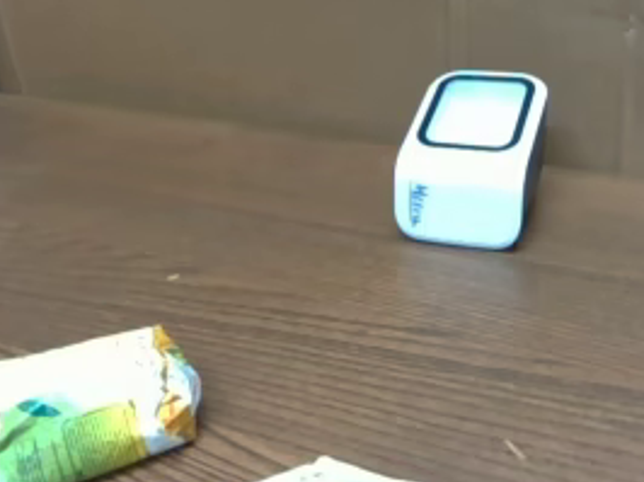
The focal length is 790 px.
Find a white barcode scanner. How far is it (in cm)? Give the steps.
Location: (468, 161)
Edge pixels: (402, 150), (539, 165)
Span in the image = sqrt((539 - 402)**2 + (165 - 150)**2) = 138 px
Actual span ~ 9.3 cm
Depth = focal length * actual span / span in the image = 790 * 9.3 / 138 = 53.2 cm
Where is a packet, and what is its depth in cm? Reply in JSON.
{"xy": [59, 412], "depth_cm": 34.6}
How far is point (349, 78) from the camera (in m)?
0.74
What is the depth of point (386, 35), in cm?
70.3
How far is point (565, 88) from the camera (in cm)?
63.4
